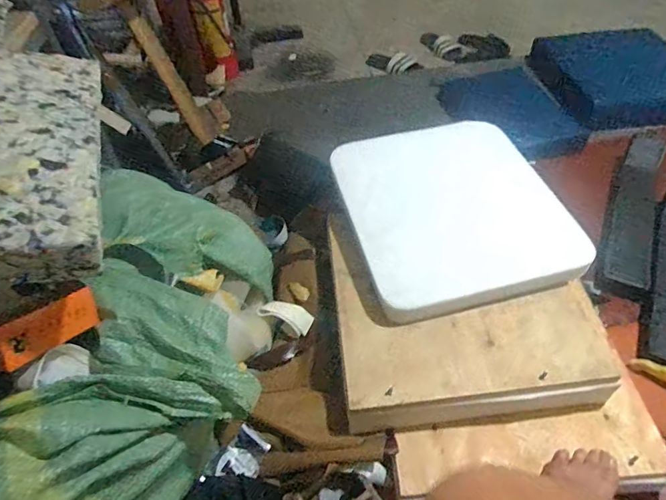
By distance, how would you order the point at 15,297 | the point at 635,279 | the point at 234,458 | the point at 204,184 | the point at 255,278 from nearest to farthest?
the point at 15,297 < the point at 234,458 < the point at 255,278 < the point at 635,279 < the point at 204,184

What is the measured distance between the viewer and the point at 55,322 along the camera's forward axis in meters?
0.556

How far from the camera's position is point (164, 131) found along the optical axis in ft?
5.609

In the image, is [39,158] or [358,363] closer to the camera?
[39,158]

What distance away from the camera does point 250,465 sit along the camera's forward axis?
0.778m

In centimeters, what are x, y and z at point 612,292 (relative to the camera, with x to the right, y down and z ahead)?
(67.2, 10.2, 104.9)

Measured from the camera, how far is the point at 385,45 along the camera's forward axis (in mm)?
2140

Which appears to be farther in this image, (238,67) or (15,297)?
(238,67)

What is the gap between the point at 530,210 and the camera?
3.137 feet

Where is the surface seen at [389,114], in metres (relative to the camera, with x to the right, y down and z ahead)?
(0.240, -0.565, 1.880)

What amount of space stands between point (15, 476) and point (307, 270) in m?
0.703

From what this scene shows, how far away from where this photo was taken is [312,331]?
972 millimetres

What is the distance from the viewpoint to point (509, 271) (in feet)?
2.914

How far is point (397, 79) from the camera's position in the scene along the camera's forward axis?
193.4 centimetres

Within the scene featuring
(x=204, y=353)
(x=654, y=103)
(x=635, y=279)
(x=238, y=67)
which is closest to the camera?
(x=204, y=353)

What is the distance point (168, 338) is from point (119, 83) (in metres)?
1.326

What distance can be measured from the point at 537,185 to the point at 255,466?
0.805 metres

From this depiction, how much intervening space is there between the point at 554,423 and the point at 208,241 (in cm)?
72.0

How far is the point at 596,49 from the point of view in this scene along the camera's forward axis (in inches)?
70.38

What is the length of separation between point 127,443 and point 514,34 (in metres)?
2.698

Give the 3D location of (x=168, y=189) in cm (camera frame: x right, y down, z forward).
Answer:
(-34.0, -12.5, 96.1)

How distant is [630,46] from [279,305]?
1.813 metres
